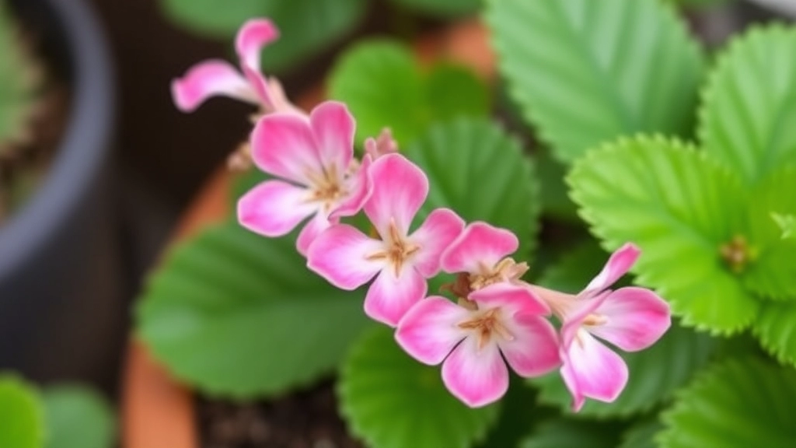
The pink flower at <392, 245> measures 2.2 centimetres across.
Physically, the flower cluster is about 7.7 centimetres in length.
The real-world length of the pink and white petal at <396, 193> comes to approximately 1.2 centimetres.
